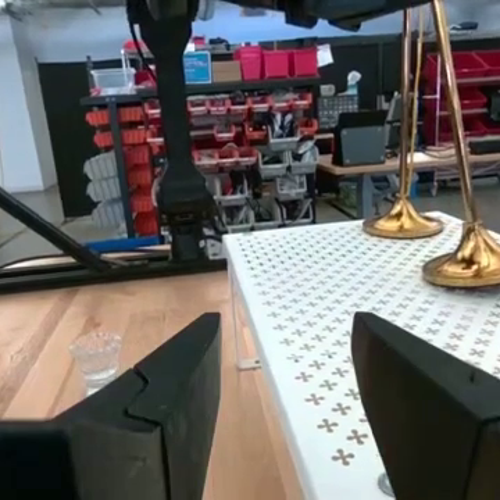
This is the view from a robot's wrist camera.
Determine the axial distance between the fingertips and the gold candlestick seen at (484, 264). 6.0 inches
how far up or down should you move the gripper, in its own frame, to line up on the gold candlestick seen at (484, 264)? Down: 1.8 inches
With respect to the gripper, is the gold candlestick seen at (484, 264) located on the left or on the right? Right
